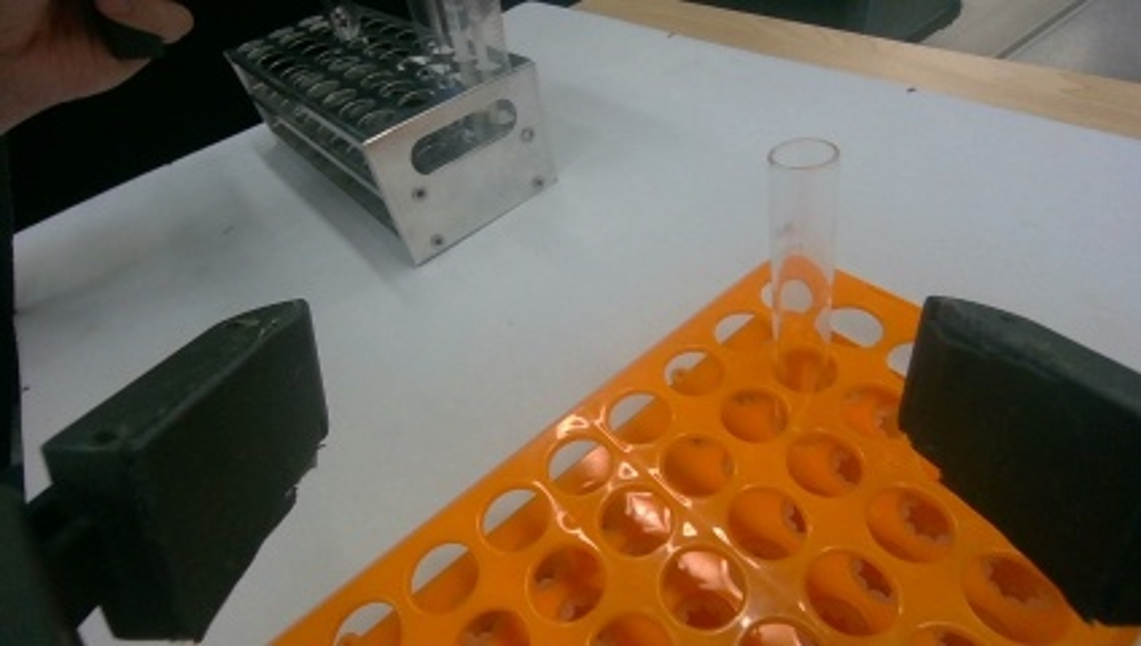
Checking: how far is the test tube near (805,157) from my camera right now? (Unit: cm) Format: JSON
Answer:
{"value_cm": 12.7}
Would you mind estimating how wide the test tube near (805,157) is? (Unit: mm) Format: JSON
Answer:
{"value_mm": 14}
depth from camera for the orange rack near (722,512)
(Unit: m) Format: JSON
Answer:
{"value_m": 0.144}
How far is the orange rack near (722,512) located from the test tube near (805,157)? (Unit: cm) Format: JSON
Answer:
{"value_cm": 8.6}
